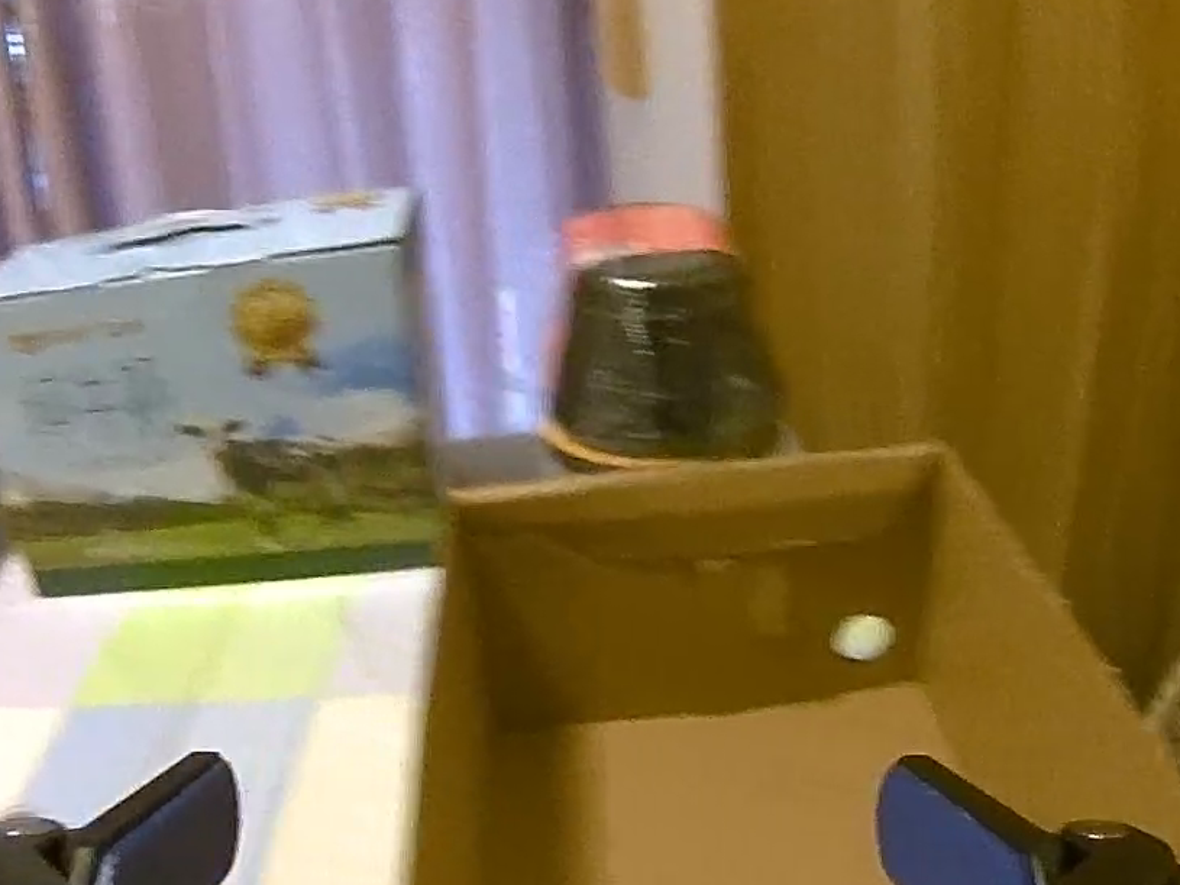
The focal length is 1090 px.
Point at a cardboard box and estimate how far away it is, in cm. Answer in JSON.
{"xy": [196, 399], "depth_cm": 57.7}
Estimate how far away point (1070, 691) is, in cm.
32.7
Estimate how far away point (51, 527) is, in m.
0.61
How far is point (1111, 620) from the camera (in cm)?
91.5
